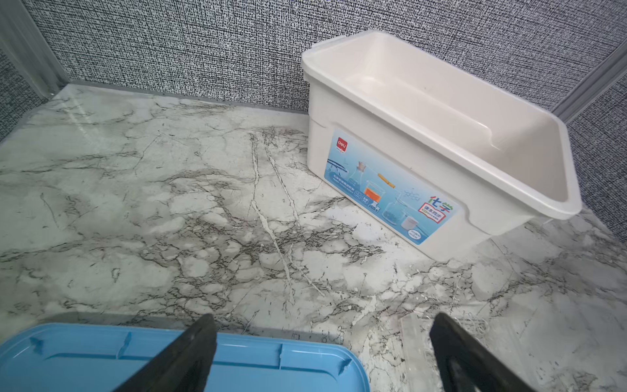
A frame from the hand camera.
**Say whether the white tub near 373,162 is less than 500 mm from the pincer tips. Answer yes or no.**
yes

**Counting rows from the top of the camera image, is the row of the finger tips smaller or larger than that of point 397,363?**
smaller

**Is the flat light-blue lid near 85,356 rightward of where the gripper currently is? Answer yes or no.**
no

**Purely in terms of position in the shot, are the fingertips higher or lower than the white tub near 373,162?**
lower

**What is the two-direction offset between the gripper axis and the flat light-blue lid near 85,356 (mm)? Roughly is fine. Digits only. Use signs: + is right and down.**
-217, 121

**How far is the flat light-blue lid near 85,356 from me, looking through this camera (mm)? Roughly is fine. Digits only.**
201

